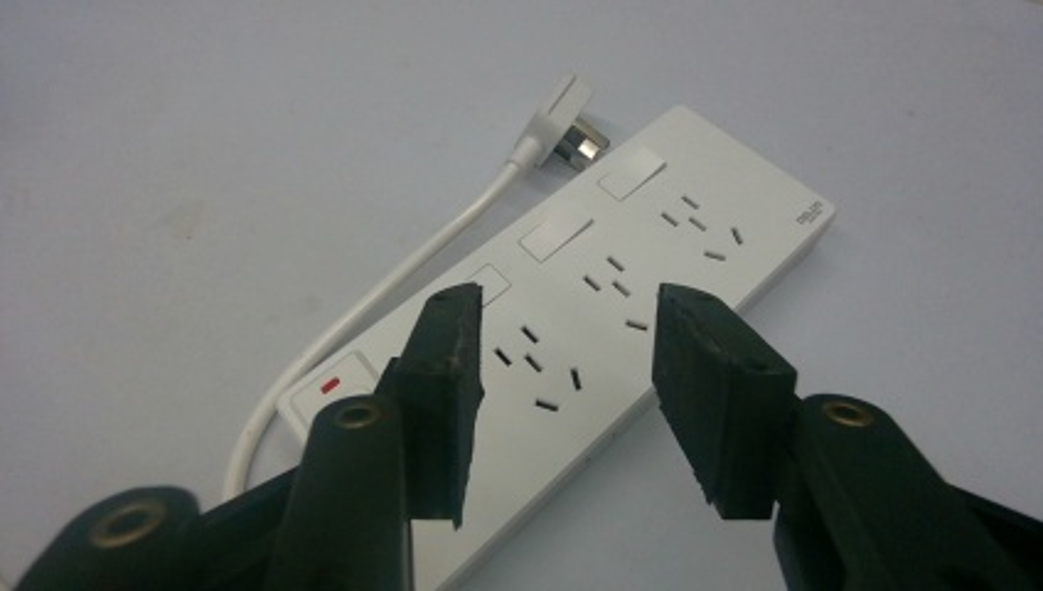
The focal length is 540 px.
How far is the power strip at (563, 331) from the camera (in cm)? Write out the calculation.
Physical size: about 8.6 cm
Opposite edges: (485, 245), (638, 412)
Size in pixels = sqrt((638 - 485)^2 + (412 - 245)^2) = 226 px
Distance from the camera = focal length * physical size / size in pixels = 540 * 8.6 / 226 = 20.5 cm
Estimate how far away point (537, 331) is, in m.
0.194
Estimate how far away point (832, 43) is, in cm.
29.9
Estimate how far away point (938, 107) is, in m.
0.271
